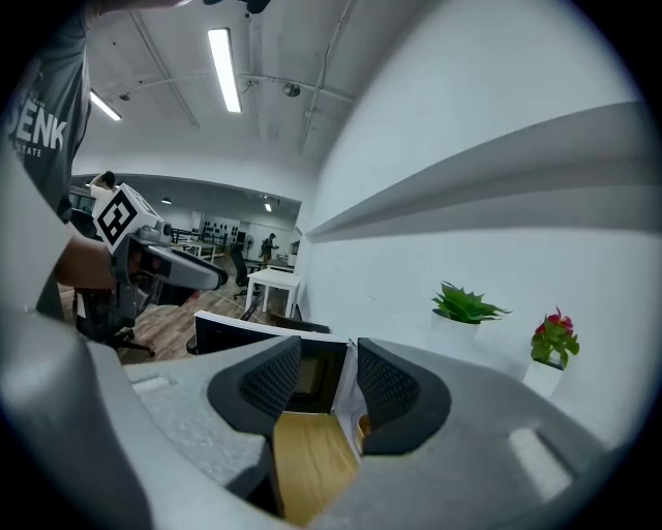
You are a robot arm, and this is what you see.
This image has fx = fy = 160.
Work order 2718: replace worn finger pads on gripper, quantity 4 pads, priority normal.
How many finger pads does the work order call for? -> The work order calls for 4 pads.
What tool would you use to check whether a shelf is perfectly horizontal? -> A spirit level.
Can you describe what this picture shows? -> A fisheye view past black gripper fingers shows a wooden surface, two potted plants by a white wall, and a person holding a device with a patterned cube in a large workspace.
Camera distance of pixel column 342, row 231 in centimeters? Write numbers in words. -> one hundred forty-five centimetres
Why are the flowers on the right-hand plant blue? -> They're actually red or pinkish, not blue.
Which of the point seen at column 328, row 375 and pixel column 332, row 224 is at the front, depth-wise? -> the point seen at column 328, row 375
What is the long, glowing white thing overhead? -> A ceiling light.
